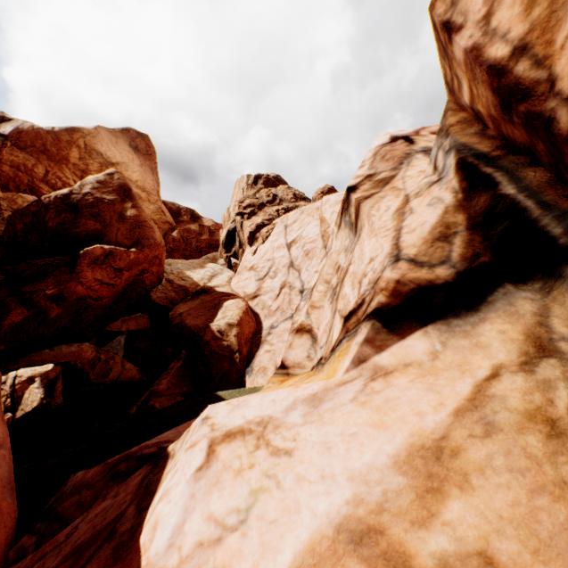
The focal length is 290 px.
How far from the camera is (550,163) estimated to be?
416 centimetres

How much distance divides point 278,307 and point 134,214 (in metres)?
13.0

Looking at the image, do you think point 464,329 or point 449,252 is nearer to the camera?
point 464,329

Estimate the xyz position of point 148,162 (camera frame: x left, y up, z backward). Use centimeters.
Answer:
(1938, 1739, -4078)

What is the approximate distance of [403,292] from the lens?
4.73 m

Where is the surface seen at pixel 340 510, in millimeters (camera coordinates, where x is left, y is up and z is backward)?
(-606, -2432, -3073)

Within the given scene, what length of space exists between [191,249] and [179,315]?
19.0 meters

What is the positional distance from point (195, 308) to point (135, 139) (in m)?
30.5

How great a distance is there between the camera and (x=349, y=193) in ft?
24.9

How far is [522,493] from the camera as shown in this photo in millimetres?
2767

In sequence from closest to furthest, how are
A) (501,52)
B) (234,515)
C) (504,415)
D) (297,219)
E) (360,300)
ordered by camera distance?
(504,415) → (234,515) → (501,52) → (360,300) → (297,219)

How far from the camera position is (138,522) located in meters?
4.56

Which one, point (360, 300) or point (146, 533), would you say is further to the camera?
point (360, 300)

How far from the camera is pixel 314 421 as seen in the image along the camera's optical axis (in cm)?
425

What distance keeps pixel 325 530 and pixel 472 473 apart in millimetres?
1622

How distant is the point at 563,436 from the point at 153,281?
90.6 feet

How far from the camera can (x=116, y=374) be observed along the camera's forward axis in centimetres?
2197

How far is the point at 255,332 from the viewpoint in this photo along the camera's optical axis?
20897 mm

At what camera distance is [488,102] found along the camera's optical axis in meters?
4.54

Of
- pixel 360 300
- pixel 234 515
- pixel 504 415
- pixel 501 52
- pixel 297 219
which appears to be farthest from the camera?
pixel 297 219

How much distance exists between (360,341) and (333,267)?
4.25 metres

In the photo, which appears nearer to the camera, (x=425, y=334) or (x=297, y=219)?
(x=425, y=334)

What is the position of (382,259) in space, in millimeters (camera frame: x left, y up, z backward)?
(-1837, 467, -5286)
